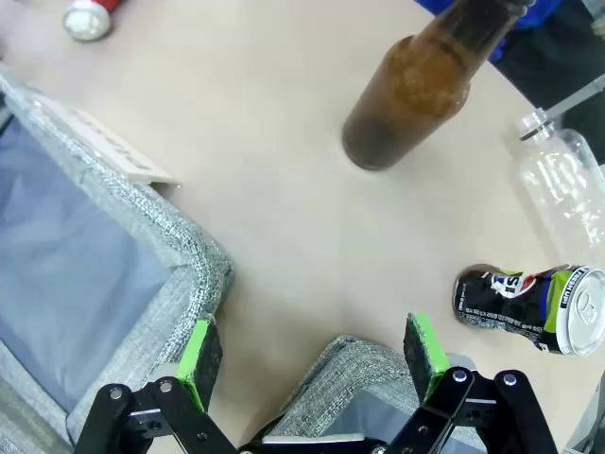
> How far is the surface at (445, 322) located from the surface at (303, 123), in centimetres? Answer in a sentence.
Measured point to point, the surface at (445, 322) and the surface at (303, 123) are 20.5 cm apart.
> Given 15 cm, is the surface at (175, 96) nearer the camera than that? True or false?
False
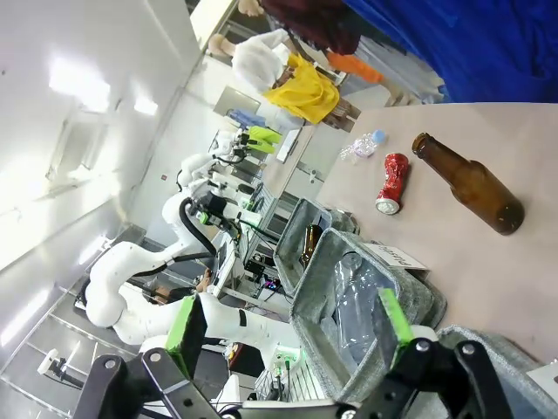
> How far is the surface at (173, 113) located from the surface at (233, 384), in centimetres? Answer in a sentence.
Measured point to point, the surface at (173, 113) and the surface at (233, 384) are 526.6 cm apart.
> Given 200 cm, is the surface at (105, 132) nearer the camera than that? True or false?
False
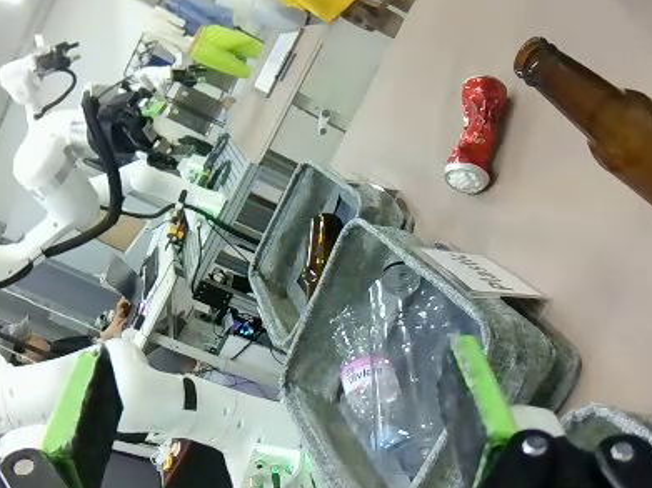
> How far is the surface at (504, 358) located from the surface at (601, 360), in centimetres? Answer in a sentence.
Measured point to point, the surface at (504, 358) and the surface at (601, 360) are 8.5 cm apart.
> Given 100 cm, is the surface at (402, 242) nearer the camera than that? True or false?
True
